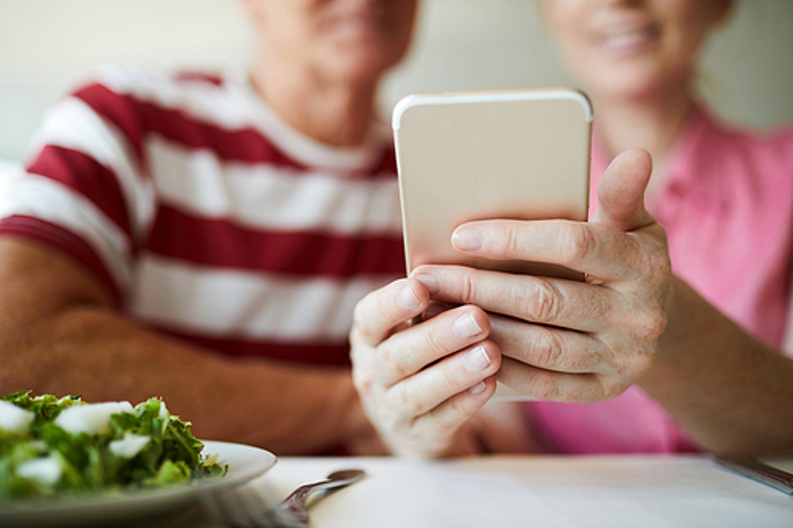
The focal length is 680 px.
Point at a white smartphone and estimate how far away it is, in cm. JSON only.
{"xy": [490, 170], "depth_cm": 23.7}
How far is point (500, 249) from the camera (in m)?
0.236
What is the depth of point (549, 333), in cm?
25.7
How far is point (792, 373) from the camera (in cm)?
33.6
